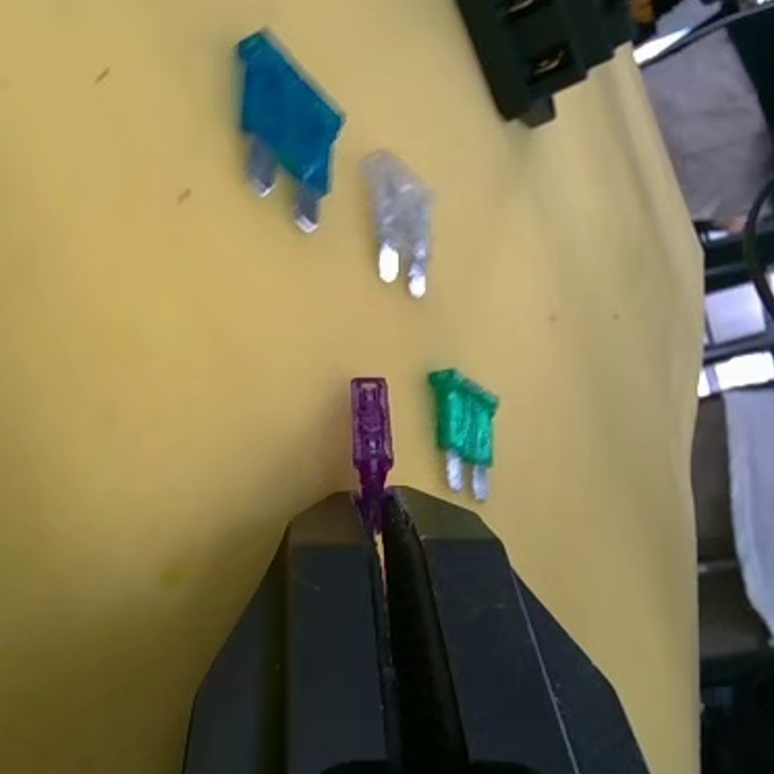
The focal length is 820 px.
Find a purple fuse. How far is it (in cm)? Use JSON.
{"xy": [368, 428], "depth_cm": 10.3}
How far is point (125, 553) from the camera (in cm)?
7.2
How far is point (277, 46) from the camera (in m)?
0.11
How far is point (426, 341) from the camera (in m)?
0.14
